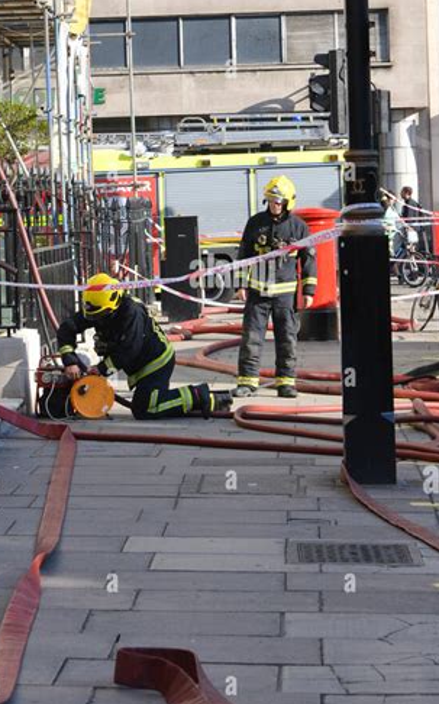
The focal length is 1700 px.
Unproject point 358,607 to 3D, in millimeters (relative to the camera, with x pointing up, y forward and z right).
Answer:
(-1004, 6678, 546)

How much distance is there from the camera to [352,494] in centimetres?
915

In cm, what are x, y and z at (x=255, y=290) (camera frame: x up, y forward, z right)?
(52, 1417, 30)

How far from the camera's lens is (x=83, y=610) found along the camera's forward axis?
6639 millimetres

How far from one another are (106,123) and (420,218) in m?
11.9

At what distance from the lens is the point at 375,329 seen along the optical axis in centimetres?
933

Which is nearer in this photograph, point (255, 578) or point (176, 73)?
point (255, 578)

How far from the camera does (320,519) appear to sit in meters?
8.55

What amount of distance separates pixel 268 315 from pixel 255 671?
8.72 m

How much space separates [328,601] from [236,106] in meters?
39.1

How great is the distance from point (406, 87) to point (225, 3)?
5.36m

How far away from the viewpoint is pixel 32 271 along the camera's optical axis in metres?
13.7

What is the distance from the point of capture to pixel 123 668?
5.62m

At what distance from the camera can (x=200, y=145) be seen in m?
31.7

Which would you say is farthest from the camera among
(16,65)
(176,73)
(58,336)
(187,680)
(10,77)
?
(176,73)

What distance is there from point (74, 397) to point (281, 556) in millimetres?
4948

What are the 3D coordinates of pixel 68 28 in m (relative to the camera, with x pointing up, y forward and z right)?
(5.12, 26.72, -2.38)

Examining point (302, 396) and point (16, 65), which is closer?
point (302, 396)

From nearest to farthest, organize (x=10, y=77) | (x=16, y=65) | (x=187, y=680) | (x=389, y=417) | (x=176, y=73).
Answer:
(x=187, y=680) → (x=389, y=417) → (x=10, y=77) → (x=16, y=65) → (x=176, y=73)

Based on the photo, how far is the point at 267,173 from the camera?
102ft

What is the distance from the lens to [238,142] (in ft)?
104

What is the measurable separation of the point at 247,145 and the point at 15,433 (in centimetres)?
2063

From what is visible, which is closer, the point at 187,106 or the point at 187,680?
the point at 187,680
